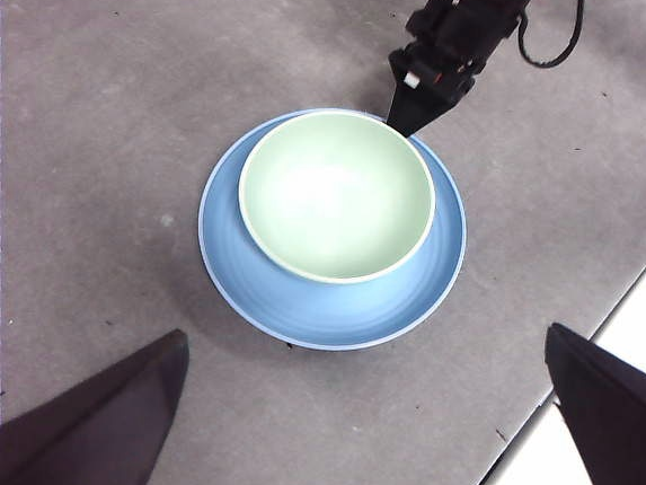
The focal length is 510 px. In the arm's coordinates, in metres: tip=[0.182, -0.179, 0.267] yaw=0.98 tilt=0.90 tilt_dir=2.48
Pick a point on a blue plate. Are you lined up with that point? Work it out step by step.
Blue plate: pixel (304, 312)
Where the gripper would land if lowered vertically: (338, 460)
Offset right in the image ≈ -0.027 m
Offset up in the image ≈ 0.092 m
Image right, in the arm's axes = (cos(yaw), sin(yaw)) = (cos(0.98), sin(0.98)) = (0.557, 0.830)
Image up, in the arm's axes = (-sin(yaw), cos(yaw)) = (-0.830, 0.557)
Move = offset right × image right + offset up × image up = -0.027 × (0.557, 0.830) + 0.092 × (-0.830, 0.557) = (-0.091, 0.029) m
Target = tip + move = (0.182, -0.179) + (-0.091, 0.029) = (0.091, -0.150) m
Distance to move = √((-0.091)² + 0.029²) = 0.096 m
Lined up (within 0.02 m)? 0.096 ≥ 0.02, so no
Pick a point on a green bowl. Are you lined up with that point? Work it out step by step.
Green bowl: pixel (336, 195)
Where the gripper would land if lowered vertically: (338, 460)
Offset right in the image ≈ -0.007 m
Offset up in the image ≈ 0.188 m
Image right, in the arm's axes = (cos(yaw), sin(yaw)) = (cos(0.98), sin(0.98)) = (0.557, 0.830)
Image up, in the arm's axes = (-sin(yaw), cos(yaw)) = (-0.830, 0.557)
Move = offset right × image right + offset up × image up = -0.007 × (0.557, 0.830) + 0.188 × (-0.830, 0.557) = (-0.160, 0.099) m
Target = tip + move = (0.182, -0.179) + (-0.160, 0.099) = (0.022, -0.080) m
Distance to move = √((-0.160)² + 0.099²) = 0.188 m
Lined up (within 0.02 m)? 0.188 ≥ 0.02, so no
